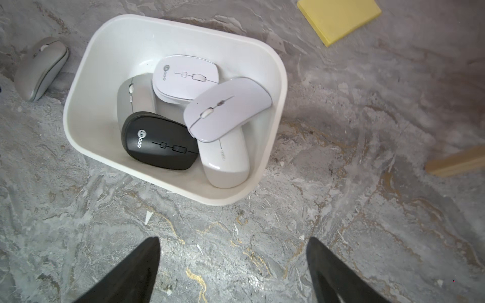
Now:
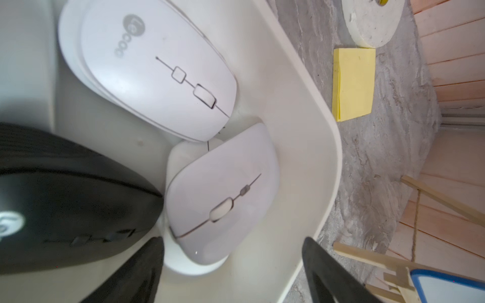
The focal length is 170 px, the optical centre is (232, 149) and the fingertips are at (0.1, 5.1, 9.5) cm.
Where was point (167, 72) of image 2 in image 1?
[180, 76]
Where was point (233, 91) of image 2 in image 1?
[215, 70]
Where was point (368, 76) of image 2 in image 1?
out of view
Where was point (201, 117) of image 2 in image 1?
[200, 87]
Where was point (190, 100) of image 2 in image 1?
[192, 82]
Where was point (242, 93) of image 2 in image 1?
[223, 68]
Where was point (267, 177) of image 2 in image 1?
[242, 96]
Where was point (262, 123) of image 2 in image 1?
[243, 77]
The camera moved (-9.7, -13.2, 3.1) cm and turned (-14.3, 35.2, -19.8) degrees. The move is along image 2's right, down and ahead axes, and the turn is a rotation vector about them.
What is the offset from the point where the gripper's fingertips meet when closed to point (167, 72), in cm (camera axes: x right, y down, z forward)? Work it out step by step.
In image 1: (180, 76)
Lens distortion: small
Corrected for the turn = (180, 76) rotated by (14.3, -35.2, 19.8) degrees = (52, -95)
Disparity in y = -95 - 72 = -167 px
Pixels from centre = -95 - 149 = -244 px
Depth = (focal length * move down - pixels from centre * move ahead) / disparity = (170 * (-13.2) - (-244) * 3.1) / (-167) = (-2244 - (-756.4)) / (-167) = -1487.6 / (-167) = 8.9 cm
Right of the camera ~ -3.4 cm
Down from the camera ~ -3.7 cm
From the fingertips = (right, down, depth) - fingertips = (-3.4, -3.7, 8.9) - (0.1, 5.1, 9.5) = (-3.5, -8.8, -0.6) cm
If I closed now, would that point be between the fingertips? no
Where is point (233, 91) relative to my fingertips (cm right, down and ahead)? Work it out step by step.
In image 1: (215, 70)
Lens distortion: small
Corrected for the turn = (215, 70) rotated by (14.3, -35.2, 19.8) degrees = (127, -48)
Disparity in y = -48 - 91 = -139 px
Pixels from centre = -48 - 149 = -197 px
Depth = (focal length * move down - pixels from centre * move ahead) / disparity = (170 * (-13.2) - (-197) * 3.1) / (-139) = (-2244 - (-610.7)) / (-139) = -1633.3 / (-139) = 11.8 cm
Right of the camera ~ 0.0 cm
Down from the camera ~ -3.8 cm
From the fingertips = (right, down, depth) - fingertips = (0.0, -3.8, 11.8) - (0.1, 5.1, 9.5) = (-0.1, -8.9, 2.3) cm
If I closed now, would that point be between the fingertips? no
